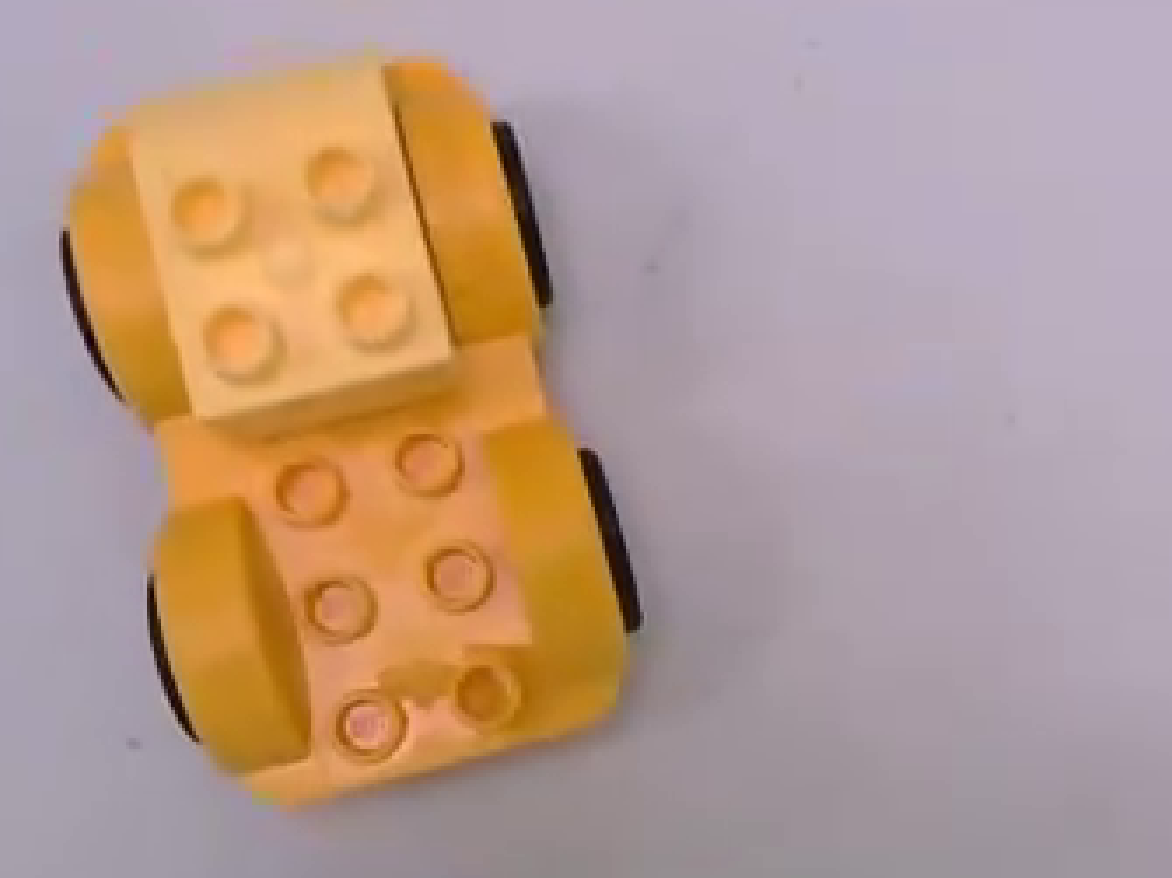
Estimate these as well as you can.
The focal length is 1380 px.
Query: Give me the depth of the pale yellow block. Tell me briefly.
Result: About 165 mm.
Query: width of the car? Tell me briefly.
Result: Best guess: 51 mm.
Query: Check the length of the car. Answer in a sentence.
Result: It measures roughly 91 mm.
